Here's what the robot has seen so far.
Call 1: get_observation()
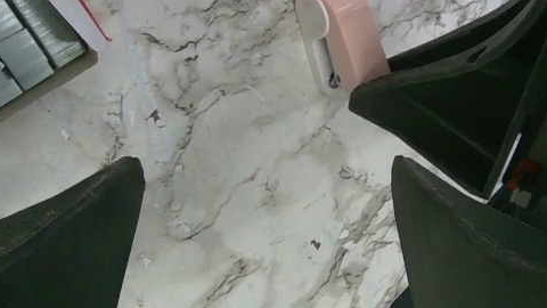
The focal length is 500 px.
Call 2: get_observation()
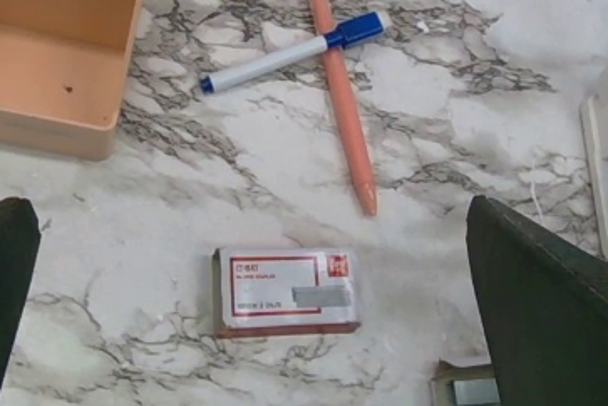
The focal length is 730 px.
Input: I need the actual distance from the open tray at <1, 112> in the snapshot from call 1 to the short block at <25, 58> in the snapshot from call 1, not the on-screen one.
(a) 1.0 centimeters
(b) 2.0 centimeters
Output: (b) 2.0 centimeters
